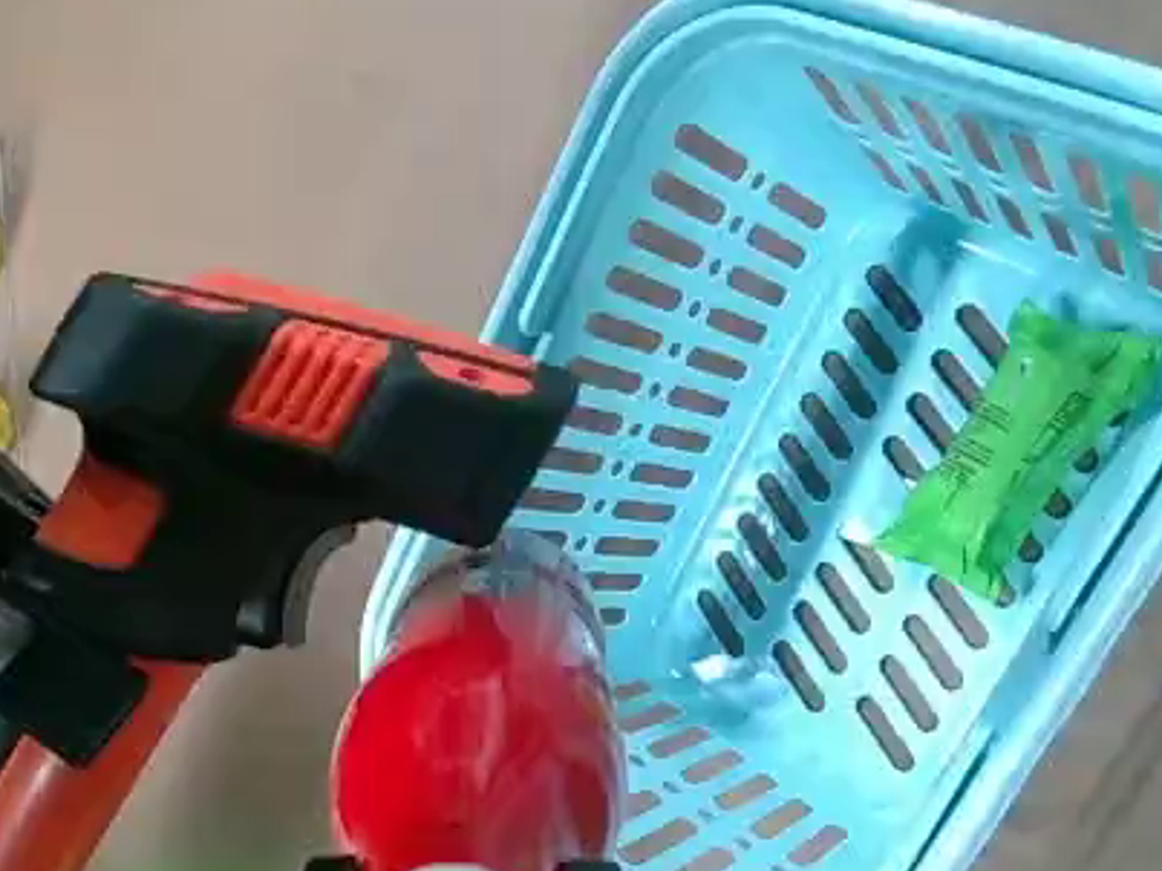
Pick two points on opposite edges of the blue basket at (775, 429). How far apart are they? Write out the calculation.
Real span: about 23.3 cm
Edges: (512, 261), (1112, 644)
Apparent span = sqrt((1112 - 512)^2 + (644 - 261)^2) = 712 px
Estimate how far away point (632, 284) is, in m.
0.434
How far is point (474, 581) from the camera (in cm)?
21.6
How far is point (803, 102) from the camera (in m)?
0.410
